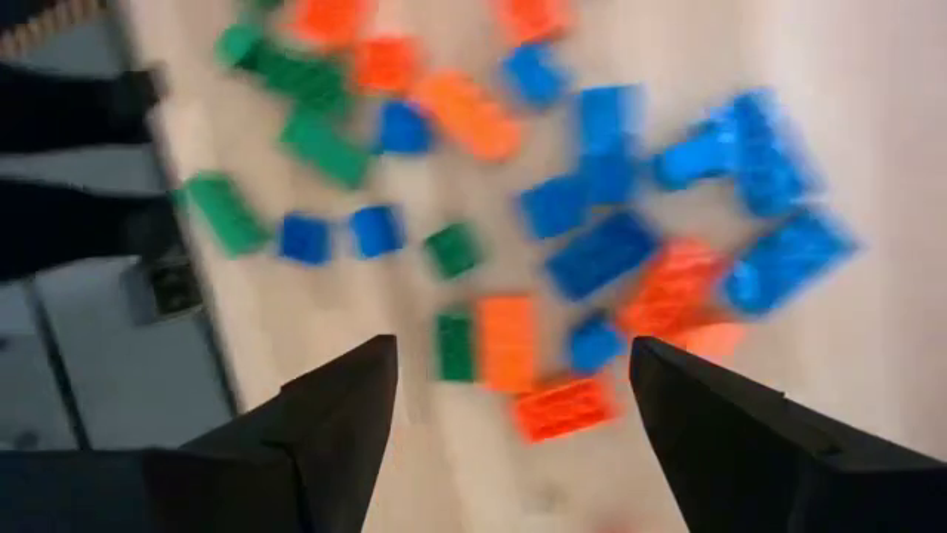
Prompt: Turned a quarter turn clockwise, would the block @ (x=607, y=252) sit above the green studded plastic brick @ (x=212, y=191) in the picture?
A: no B: yes
Response: A

Prompt: To reach the orange brick @ (x=505, y=311) starting at the green studded plastic brick @ (x=212, y=191), which would be the wrong way to move in the image, left or right?
A: left B: right
Response: A

Prompt: For the block @ (x=607, y=252) to switch to the other side of the gripper, must it move right or left in the camera's view?
A: left B: right
Response: A

Prompt: Turn the image a quarter turn anticlockwise: which of the orange brick @ (x=505, y=311) or the green studded plastic brick @ (x=212, y=191) is then nearer the left-hand edge?
A: the orange brick B: the green studded plastic brick
Response: B

